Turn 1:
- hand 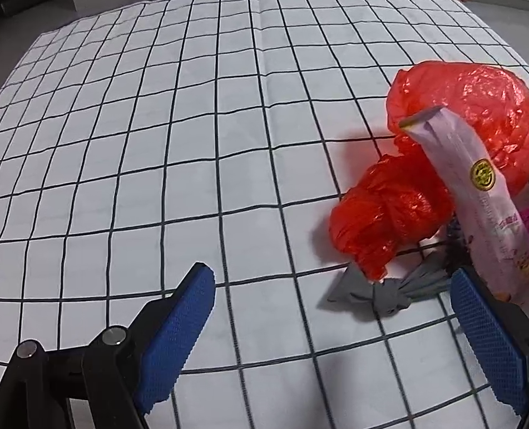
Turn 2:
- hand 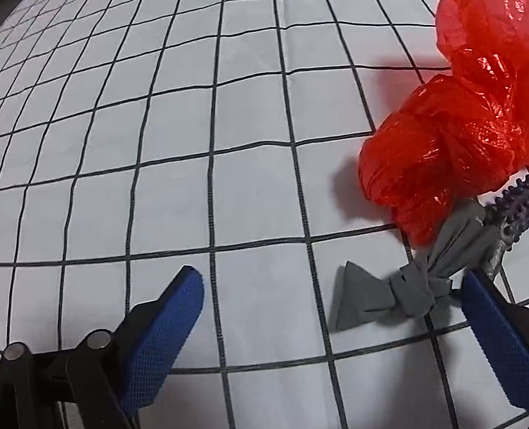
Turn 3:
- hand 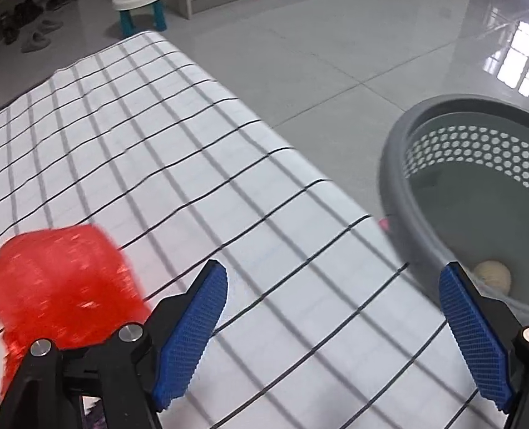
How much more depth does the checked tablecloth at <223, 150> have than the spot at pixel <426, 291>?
Behind the spot at pixel <426, 291>, at a greater camera distance, sits the checked tablecloth at <223, 150>, by 0.088 meters.
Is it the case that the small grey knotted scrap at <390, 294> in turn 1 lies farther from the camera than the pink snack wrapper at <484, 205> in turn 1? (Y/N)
Y.
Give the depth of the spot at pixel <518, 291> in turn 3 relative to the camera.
The camera sees the spot at pixel <518, 291> in turn 3 at a depth of 0.355 meters.
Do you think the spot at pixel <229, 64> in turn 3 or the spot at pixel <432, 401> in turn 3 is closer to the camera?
Looking at the spot at pixel <229, 64> in turn 3 and the spot at pixel <432, 401> in turn 3, the camera sits closer to the spot at pixel <432, 401> in turn 3.
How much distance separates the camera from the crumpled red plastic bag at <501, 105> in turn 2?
Relative to the camera, the crumpled red plastic bag at <501, 105> in turn 2 sits at a depth of 0.100 meters.
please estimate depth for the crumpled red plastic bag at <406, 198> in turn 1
The estimated depth of the crumpled red plastic bag at <406, 198> in turn 1 from the camera is 0.160 meters.
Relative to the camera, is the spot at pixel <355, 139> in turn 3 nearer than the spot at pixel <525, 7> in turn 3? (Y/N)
Y.
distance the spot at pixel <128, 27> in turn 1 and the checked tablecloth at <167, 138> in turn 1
Measured in 3D, the distance from the spot at pixel <128, 27> in turn 1 to the checked tablecloth at <167, 138> in turn 1 is 0.241 meters.
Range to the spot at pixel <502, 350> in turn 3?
The camera depth at the spot at pixel <502, 350> in turn 3 is 0.061 meters.
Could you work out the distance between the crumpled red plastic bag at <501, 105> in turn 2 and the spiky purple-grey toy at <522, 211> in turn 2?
A straight line from the crumpled red plastic bag at <501, 105> in turn 2 to the spiky purple-grey toy at <522, 211> in turn 2 would be 0.046 meters long.
